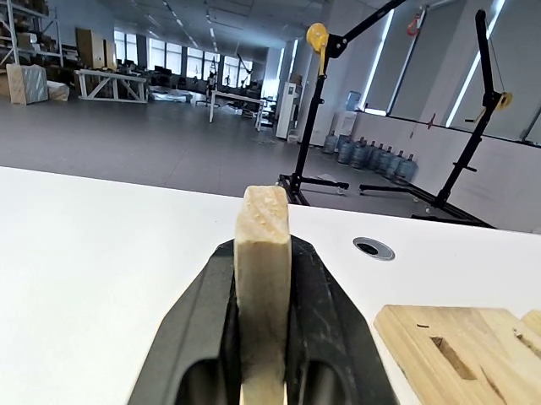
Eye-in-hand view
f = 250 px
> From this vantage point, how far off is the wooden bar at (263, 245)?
It's 0.060 metres away.
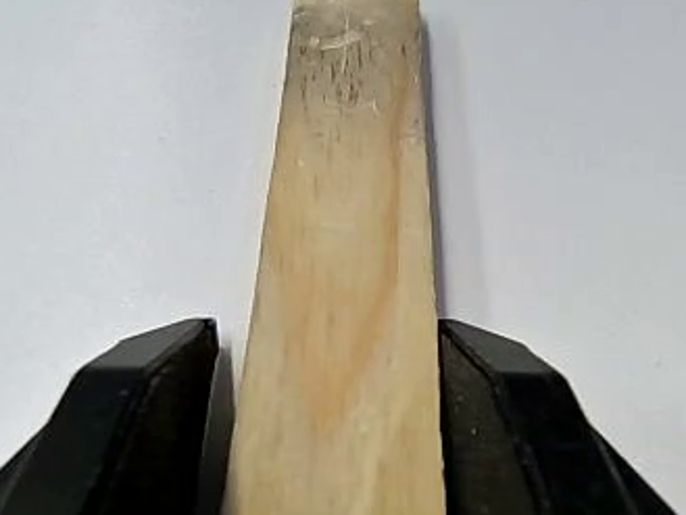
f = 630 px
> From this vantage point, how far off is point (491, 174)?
It's 0.132 metres away.
